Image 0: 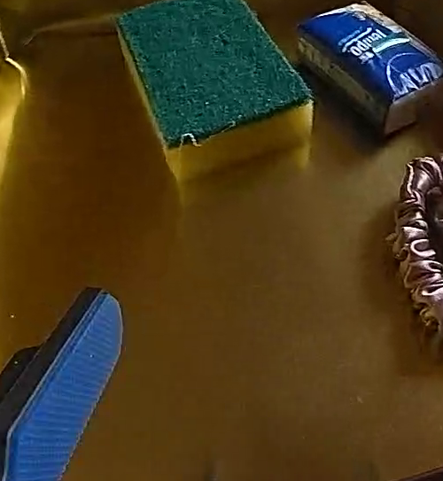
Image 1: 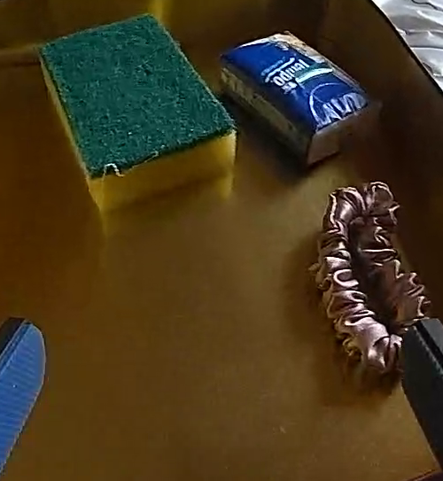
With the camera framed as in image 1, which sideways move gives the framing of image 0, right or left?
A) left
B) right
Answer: A) left
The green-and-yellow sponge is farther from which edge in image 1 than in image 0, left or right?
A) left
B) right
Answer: B) right
